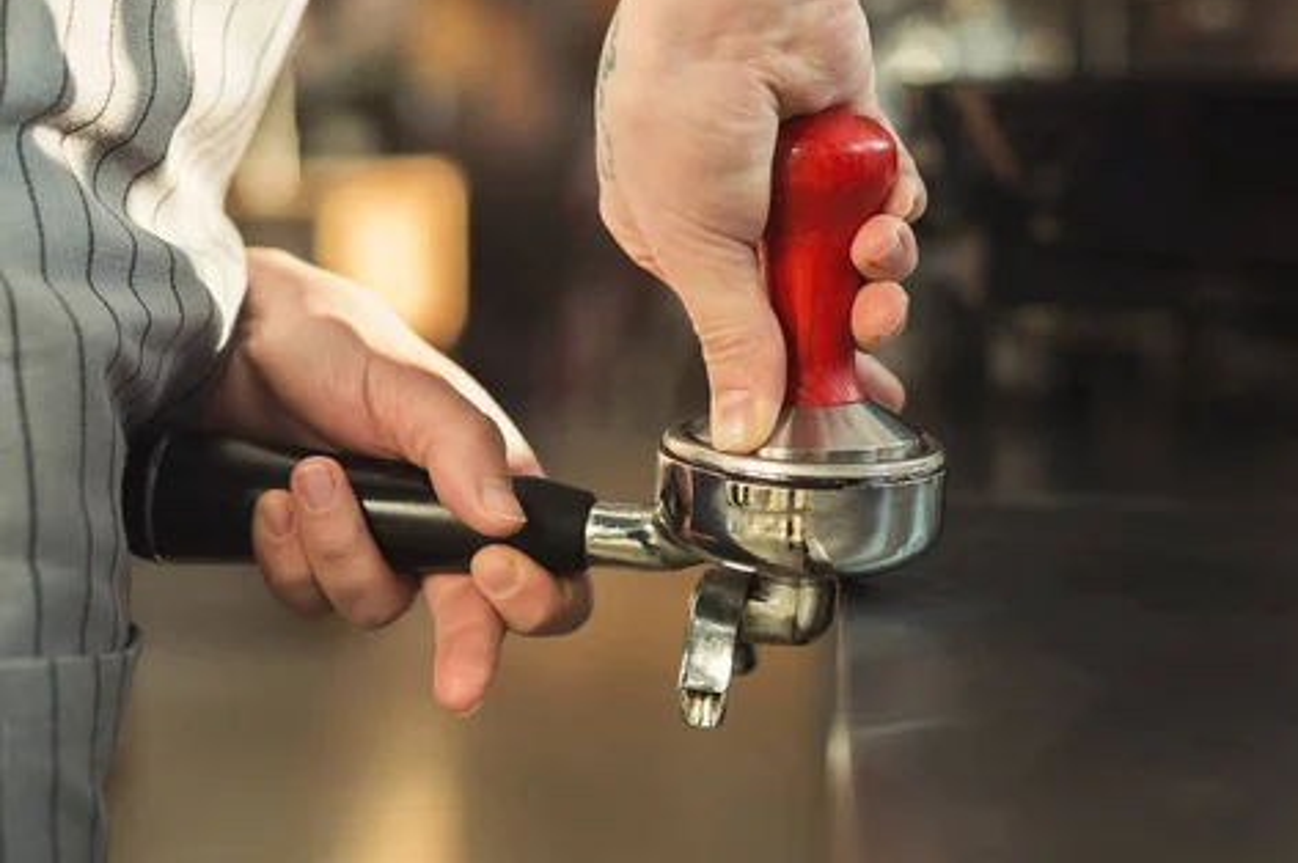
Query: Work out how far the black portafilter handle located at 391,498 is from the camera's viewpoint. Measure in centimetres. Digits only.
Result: 83.2
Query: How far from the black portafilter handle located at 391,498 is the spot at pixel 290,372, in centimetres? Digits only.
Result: 8.0
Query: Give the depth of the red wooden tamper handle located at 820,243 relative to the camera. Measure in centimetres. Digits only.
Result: 73.3
